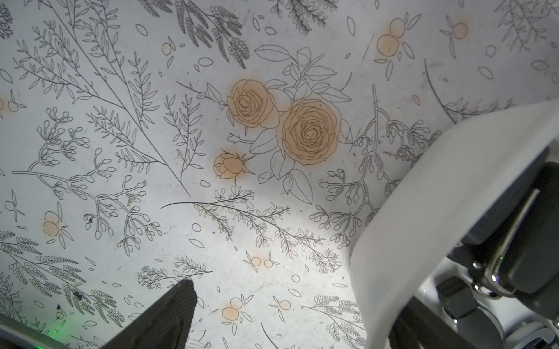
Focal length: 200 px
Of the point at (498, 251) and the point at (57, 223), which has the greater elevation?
point at (498, 251)

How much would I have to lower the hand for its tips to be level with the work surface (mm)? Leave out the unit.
45

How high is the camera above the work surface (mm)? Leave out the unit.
128

